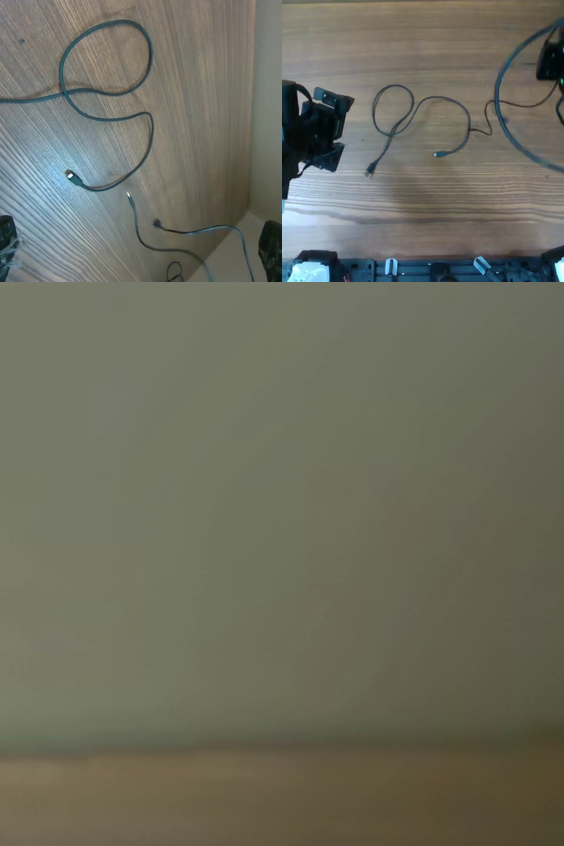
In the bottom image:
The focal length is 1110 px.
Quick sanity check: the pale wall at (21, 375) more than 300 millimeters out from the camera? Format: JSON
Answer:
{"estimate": true}
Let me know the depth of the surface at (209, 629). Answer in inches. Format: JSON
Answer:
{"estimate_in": 23.2}
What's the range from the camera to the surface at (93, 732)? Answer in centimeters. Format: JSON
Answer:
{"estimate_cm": 62.0}
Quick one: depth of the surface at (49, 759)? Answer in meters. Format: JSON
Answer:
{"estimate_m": 0.625}
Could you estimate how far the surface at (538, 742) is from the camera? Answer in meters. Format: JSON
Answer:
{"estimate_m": 0.700}
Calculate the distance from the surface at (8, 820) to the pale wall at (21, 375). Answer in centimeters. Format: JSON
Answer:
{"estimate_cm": 25.3}
